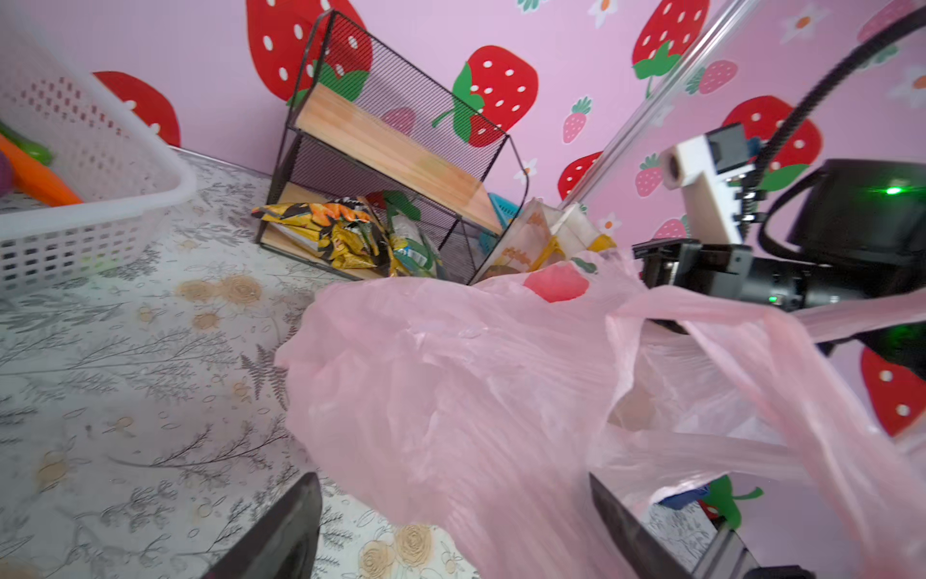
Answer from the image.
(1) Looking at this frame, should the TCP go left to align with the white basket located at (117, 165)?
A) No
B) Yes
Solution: B
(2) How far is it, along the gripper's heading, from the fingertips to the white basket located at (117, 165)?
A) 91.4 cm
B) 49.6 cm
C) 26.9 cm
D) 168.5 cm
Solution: C
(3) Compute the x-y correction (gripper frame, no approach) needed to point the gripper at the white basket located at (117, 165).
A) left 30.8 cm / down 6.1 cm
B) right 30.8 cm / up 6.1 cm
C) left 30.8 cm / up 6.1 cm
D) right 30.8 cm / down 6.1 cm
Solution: C
